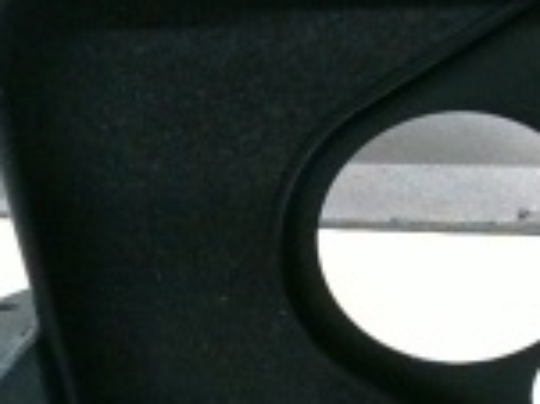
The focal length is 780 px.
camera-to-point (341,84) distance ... 0.063 meters
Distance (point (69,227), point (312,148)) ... 0.023 meters
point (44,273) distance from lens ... 0.074 meters
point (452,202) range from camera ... 1.456 meters
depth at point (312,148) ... 0.065 meters
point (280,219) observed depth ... 0.068 meters
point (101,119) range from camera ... 0.067 meters
